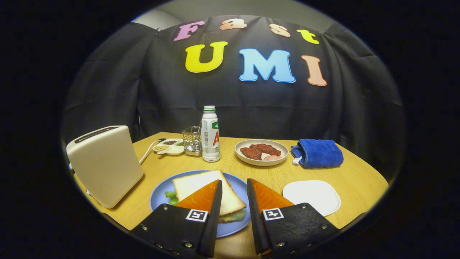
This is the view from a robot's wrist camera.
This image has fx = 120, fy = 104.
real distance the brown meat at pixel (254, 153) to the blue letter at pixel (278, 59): 0.708 m
